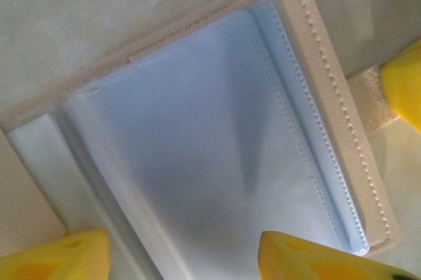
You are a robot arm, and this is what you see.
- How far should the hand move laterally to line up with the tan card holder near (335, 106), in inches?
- 2.1 inches to the right
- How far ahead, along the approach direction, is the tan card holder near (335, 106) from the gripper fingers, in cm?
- about 2.8 centimetres
